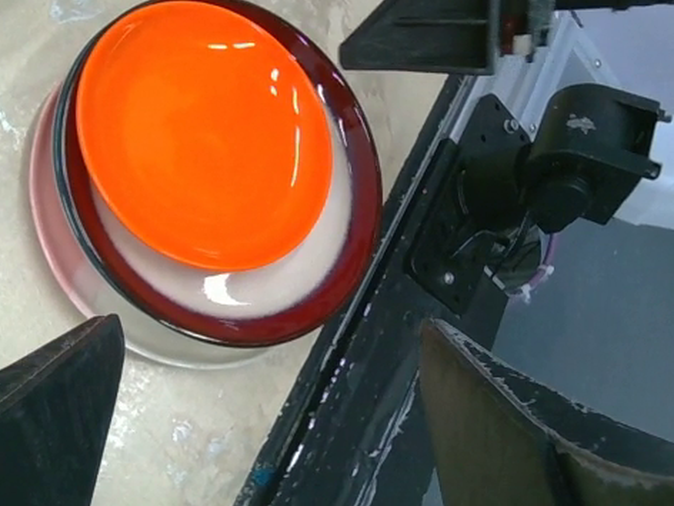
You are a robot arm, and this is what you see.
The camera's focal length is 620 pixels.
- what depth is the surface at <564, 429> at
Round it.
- approx. 8 cm
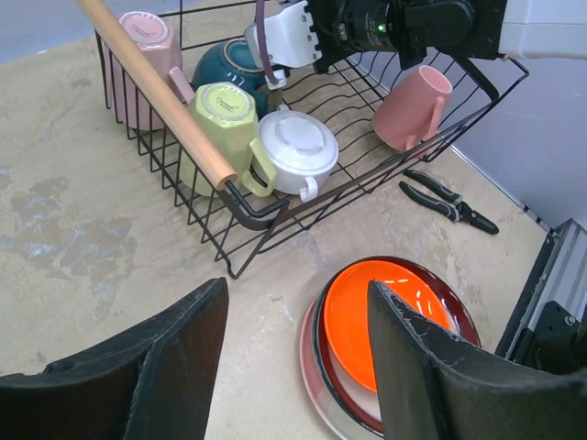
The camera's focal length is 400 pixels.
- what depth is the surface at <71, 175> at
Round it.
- approx. 46 cm
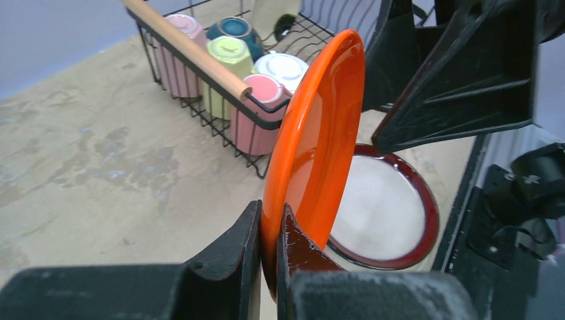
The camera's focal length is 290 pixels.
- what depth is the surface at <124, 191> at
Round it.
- approx. 41 cm
